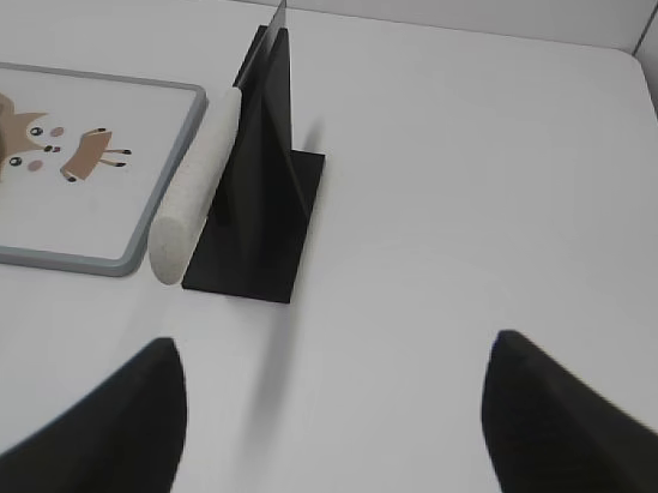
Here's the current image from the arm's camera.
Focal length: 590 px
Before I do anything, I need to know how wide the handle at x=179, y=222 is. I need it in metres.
Close to 0.020 metres.
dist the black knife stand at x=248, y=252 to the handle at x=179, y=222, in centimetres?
Looks like 13.3 centimetres.
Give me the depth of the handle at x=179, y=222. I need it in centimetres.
Maybe 26.2 centimetres.
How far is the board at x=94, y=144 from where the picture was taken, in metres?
Around 0.492 metres.
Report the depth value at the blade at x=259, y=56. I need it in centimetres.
38.1 centimetres from the camera.
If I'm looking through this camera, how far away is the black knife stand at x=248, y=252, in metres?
Somewhere near 0.394 metres.
